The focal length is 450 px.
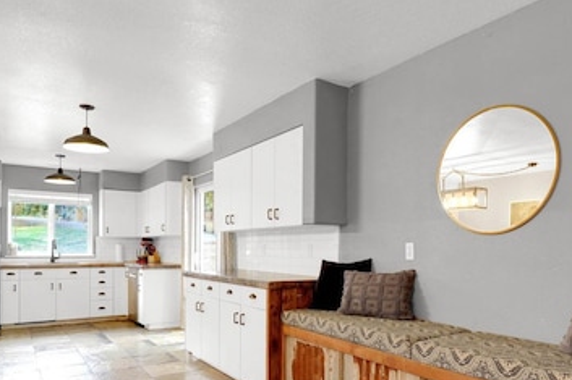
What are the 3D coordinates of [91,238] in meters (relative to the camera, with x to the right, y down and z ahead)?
(-3.38, 0.88, 7.88)

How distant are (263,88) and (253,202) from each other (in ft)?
3.48

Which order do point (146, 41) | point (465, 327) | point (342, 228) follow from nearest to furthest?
point (465, 327)
point (146, 41)
point (342, 228)

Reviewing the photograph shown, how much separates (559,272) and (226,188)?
3324 mm

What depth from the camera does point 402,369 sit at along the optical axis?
2.35m

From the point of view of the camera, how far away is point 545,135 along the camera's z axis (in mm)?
2436

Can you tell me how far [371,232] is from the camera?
346cm

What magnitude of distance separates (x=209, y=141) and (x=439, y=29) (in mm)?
3492

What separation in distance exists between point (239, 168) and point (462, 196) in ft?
8.01

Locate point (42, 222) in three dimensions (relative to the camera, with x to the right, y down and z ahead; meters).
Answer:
(-4.03, 0.57, 7.57)

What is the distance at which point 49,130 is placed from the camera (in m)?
5.38

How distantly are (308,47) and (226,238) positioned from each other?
9.07ft

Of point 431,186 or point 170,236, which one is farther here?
point 170,236

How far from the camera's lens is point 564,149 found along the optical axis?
7.73 feet

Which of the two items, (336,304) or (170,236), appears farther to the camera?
(170,236)

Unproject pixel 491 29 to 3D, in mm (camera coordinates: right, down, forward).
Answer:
(1215, -922, 2810)

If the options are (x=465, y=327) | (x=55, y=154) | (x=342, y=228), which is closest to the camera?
(x=465, y=327)

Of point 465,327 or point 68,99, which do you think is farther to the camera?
point 68,99

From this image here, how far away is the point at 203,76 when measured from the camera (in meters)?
3.72

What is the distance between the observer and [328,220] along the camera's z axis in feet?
11.8

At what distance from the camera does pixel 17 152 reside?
658 cm

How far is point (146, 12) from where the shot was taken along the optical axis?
2.78 m

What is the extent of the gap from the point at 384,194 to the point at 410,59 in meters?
0.96
